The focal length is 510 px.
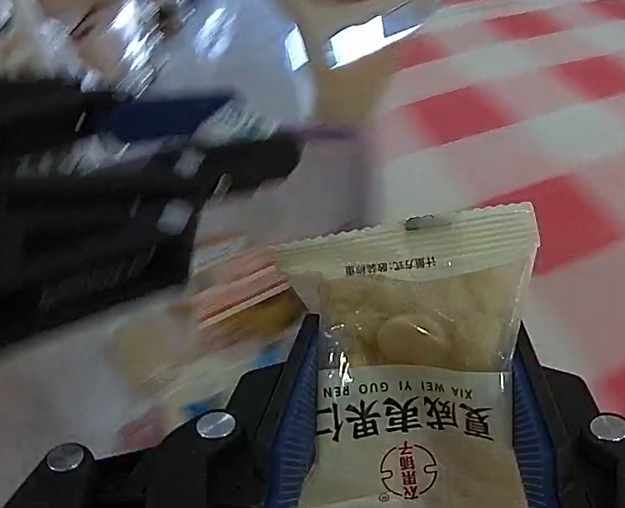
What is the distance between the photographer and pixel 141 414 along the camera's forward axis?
362 mm

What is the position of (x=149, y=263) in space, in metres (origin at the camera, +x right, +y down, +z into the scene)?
(-0.037, 0.003, 0.111)

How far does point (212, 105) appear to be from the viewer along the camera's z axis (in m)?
0.190

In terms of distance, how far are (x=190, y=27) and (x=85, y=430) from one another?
3344 mm

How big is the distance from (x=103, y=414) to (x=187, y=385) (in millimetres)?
104

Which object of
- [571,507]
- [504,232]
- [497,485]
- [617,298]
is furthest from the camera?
[617,298]

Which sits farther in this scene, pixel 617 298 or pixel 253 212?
pixel 253 212

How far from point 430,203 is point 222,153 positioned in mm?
140

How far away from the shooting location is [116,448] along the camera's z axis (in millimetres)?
348

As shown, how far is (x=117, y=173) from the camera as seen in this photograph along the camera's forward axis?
12.4 centimetres

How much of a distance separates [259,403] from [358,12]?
3.648 feet

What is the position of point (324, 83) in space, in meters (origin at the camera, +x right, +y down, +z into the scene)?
(0.019, -0.357, 1.046)

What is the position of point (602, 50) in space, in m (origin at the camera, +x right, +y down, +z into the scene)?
(0.225, -0.159, 0.333)

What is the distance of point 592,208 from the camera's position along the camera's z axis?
22.7 cm

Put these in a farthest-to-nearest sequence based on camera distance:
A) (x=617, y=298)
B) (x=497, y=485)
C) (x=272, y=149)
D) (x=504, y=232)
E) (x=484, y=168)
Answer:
(x=484, y=168)
(x=617, y=298)
(x=272, y=149)
(x=504, y=232)
(x=497, y=485)

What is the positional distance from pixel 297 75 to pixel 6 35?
1.301 meters

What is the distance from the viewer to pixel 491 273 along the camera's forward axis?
110 millimetres

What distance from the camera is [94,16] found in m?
2.147

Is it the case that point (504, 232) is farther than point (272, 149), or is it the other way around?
point (272, 149)

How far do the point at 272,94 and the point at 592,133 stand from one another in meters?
2.011

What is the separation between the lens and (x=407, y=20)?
1.129m

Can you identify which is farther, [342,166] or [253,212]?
[253,212]

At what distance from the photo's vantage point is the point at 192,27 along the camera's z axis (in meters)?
3.185
